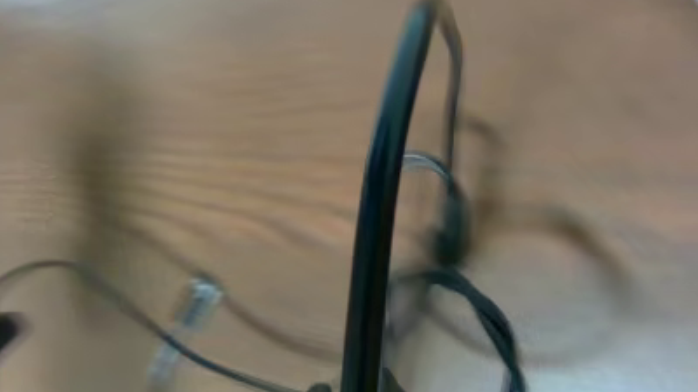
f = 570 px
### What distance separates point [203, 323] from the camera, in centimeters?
About 38.0 centimetres.

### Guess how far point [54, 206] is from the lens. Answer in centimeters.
About 55.1 centimetres.

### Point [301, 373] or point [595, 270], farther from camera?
Point [301, 373].

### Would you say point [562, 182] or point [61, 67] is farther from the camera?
Point [61, 67].

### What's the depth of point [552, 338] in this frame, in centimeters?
About 23.3 centimetres.

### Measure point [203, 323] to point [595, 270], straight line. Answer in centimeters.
About 25.8 centimetres.

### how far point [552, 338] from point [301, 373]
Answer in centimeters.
About 14.7 centimetres.

